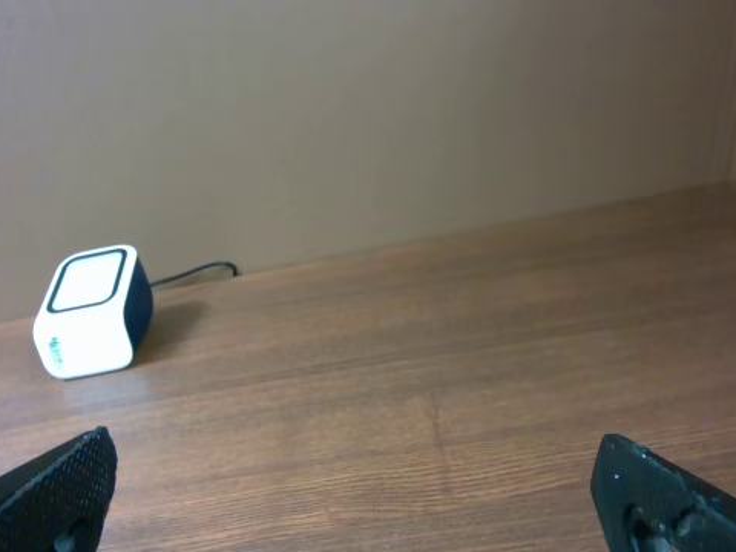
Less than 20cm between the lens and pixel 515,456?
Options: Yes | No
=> No
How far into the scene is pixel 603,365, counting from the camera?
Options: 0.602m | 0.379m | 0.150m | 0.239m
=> 0.379m
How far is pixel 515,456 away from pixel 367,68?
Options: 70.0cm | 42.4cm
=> 42.4cm
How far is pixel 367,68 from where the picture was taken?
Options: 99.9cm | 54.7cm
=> 54.7cm
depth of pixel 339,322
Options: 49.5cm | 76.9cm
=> 49.5cm
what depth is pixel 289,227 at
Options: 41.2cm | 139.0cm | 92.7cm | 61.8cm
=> 61.8cm
